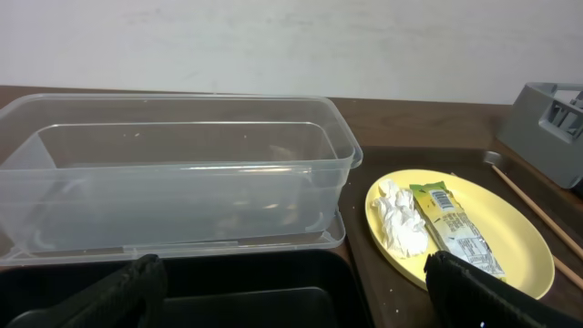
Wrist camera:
Q: To move the white tissue away from the middle of the image, do I slide it right or left?
A: right
Q: From the camera's view, if a tape measure were pulled out from the white tissue to reach the gripper, which way would it extend, right or left?
A: left
